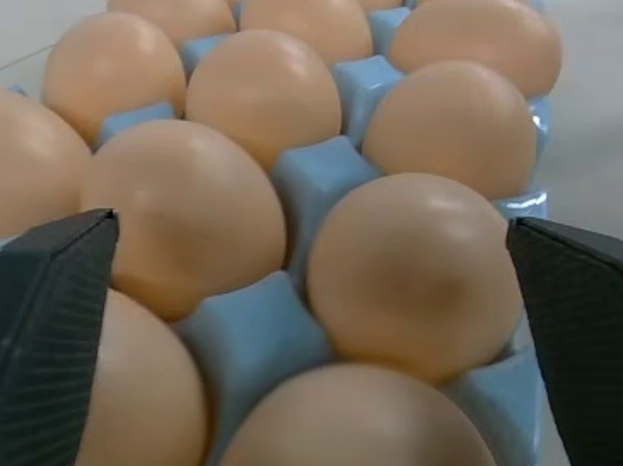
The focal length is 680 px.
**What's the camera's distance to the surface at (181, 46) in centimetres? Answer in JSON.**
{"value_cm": 21.0}

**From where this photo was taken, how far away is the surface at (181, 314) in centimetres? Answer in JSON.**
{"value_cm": 13.7}

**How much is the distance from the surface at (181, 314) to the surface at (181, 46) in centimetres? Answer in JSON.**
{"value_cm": 10.6}

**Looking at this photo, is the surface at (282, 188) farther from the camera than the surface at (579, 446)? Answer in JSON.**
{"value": true}

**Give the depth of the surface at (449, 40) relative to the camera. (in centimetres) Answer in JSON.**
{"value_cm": 19.9}

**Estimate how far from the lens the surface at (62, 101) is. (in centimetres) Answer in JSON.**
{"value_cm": 18.0}

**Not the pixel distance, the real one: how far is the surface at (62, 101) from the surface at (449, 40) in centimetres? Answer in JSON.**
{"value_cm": 11.3}

